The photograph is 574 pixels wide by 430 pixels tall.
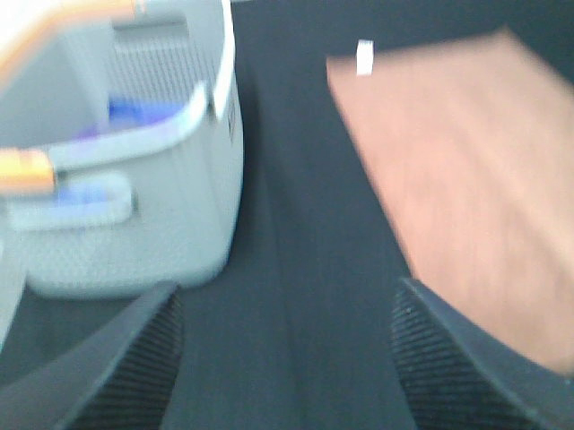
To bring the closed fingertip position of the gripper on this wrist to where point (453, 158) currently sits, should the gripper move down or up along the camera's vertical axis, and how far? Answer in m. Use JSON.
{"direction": "up", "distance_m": 0.081}

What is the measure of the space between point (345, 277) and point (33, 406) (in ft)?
1.344

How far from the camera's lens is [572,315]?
0.418 m

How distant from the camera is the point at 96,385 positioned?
70 millimetres

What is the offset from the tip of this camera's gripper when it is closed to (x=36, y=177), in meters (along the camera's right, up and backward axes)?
(-0.184, 0.045, -0.209)

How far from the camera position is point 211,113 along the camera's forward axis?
394 mm

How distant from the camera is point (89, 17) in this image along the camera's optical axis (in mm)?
558

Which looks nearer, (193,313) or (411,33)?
(193,313)

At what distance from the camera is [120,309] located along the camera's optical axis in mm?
454

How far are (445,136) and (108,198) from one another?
0.460 metres

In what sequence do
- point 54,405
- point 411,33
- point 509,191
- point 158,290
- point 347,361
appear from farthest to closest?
1. point 411,33
2. point 509,191
3. point 347,361
4. point 158,290
5. point 54,405

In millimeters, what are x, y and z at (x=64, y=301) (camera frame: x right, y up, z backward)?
(-231, -111, -467)

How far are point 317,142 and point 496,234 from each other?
262mm

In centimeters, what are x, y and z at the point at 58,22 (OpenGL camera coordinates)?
(-27.7, 21.1, -54.7)

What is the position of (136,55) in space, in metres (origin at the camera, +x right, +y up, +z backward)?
(-0.200, 0.188, -0.601)

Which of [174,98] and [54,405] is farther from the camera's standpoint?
[174,98]

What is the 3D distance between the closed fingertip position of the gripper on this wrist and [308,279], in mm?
343

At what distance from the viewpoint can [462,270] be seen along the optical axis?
1.517 feet

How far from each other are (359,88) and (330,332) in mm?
455

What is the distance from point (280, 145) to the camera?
636 mm

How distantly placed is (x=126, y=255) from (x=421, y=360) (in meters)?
0.363

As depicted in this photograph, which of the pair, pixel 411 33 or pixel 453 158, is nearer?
pixel 453 158

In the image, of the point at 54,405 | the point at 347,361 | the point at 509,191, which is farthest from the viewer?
the point at 509,191

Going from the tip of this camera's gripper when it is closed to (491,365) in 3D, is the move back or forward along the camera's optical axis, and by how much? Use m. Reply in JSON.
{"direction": "back", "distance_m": 0.044}

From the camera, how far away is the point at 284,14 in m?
0.993

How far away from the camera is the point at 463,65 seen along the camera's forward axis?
76.4 centimetres

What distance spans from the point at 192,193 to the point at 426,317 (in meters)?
0.305
